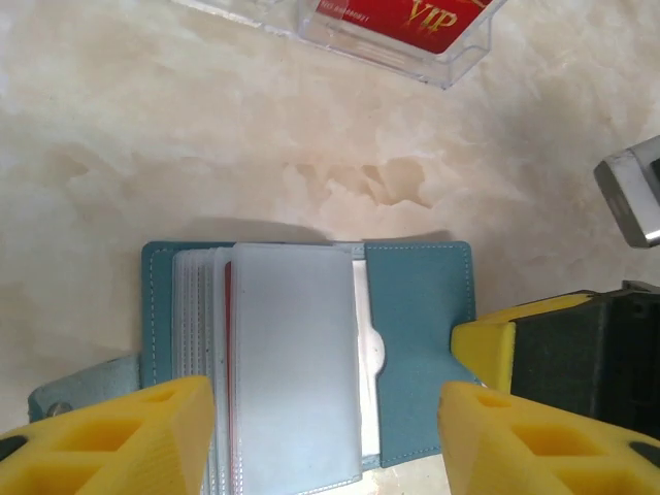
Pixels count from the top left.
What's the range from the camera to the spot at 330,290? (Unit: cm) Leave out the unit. 17.5
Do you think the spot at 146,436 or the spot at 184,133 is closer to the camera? spot at 146,436
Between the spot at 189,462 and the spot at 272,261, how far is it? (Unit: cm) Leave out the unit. 9.1
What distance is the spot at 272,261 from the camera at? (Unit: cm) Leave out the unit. 16.1
